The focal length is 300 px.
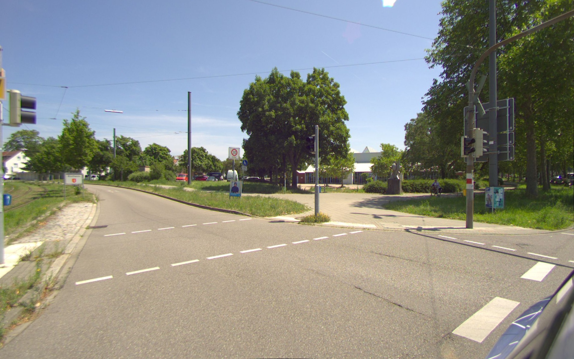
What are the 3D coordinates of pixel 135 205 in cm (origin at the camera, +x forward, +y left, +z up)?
(1633, 814, -156)

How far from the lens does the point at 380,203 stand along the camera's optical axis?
1943 cm

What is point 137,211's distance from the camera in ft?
44.1

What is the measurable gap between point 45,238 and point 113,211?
243 inches

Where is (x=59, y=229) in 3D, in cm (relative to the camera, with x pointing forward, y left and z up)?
(884, 665, -152)

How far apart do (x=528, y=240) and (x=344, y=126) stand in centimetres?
2487

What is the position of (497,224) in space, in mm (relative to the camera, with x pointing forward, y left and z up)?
(9935, -7164, -1571)

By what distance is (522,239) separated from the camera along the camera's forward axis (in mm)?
7431

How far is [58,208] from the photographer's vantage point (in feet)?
44.5

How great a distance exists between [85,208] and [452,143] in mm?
24922

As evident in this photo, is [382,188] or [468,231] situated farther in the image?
[382,188]

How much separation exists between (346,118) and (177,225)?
27.0m

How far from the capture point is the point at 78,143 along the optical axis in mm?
22933

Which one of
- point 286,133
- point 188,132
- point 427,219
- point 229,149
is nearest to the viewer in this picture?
point 427,219

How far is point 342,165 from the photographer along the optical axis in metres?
67.9

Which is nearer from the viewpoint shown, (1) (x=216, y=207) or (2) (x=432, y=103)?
(1) (x=216, y=207)

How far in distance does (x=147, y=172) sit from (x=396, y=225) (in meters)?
53.8

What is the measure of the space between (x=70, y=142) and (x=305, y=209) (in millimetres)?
19809

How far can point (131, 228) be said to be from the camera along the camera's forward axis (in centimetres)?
907

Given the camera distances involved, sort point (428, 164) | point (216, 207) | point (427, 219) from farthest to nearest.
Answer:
1. point (428, 164)
2. point (216, 207)
3. point (427, 219)

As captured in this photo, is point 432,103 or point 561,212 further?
point 432,103

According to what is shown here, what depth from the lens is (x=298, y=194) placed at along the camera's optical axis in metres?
25.9

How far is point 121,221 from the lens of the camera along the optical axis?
10.4 m
